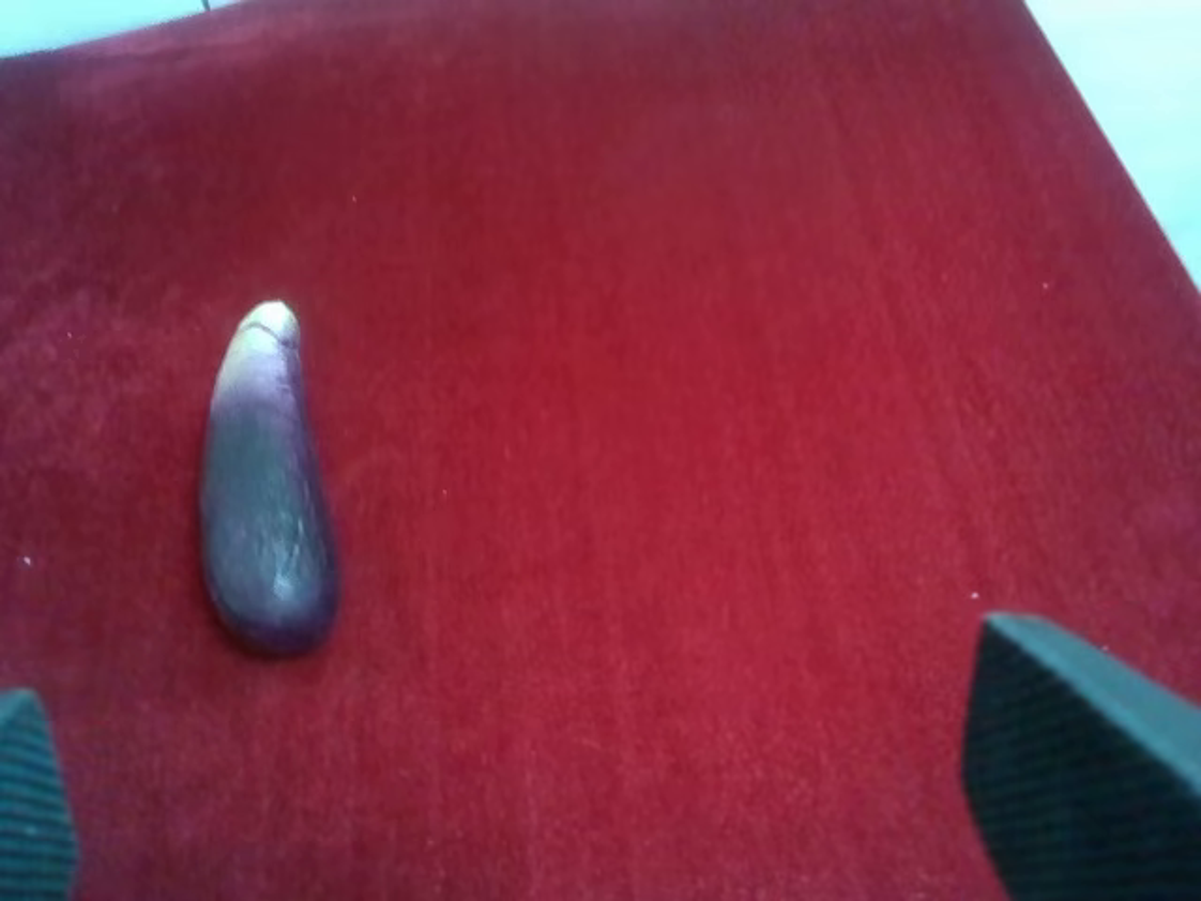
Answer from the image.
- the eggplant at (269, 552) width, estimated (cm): 3.8
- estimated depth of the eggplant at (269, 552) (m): 0.369
